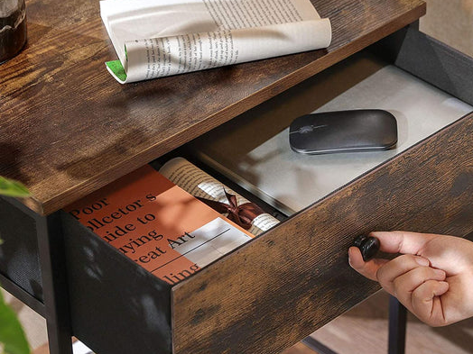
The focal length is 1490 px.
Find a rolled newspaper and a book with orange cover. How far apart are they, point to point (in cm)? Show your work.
Rolled newspaper: pixel (215, 193), depth ≈ 135.5 cm
Book with orange cover: pixel (158, 225), depth ≈ 129.5 cm
Offset in the image plane ≈ 5.6 cm
Depth offset = 135.5 - 129.5 = 6.0 cm
Distance = √(offset in the image plane² + depth offset²) = √(5.6² + 6.0²) = 8.2 cm
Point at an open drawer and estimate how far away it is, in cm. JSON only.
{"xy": [301, 246], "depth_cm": 126.2}
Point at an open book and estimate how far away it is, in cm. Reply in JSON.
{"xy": [210, 26], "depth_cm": 143.8}
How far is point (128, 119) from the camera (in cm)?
131.7
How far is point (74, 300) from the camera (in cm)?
129.1
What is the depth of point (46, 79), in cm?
136.9
